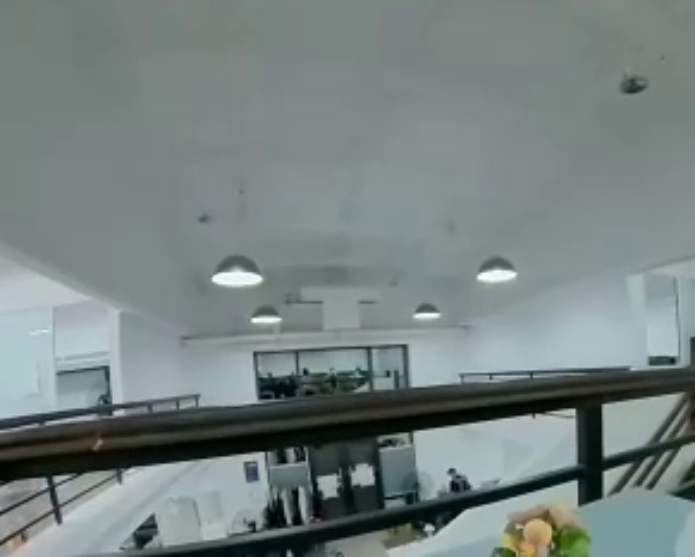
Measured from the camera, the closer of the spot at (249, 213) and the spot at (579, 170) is the spot at (579, 170).
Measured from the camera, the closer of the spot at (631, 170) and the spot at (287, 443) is the spot at (287, 443).
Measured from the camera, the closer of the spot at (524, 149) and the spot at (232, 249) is the spot at (524, 149).
